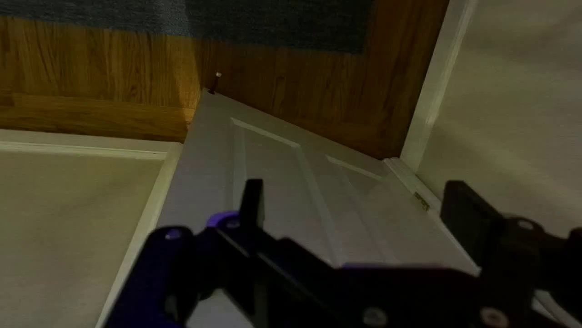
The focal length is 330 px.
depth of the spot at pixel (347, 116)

Looks like 52.0 inches.

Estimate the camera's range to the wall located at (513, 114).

36.5 inches.

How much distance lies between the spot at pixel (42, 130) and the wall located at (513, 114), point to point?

I get 60.0 inches.

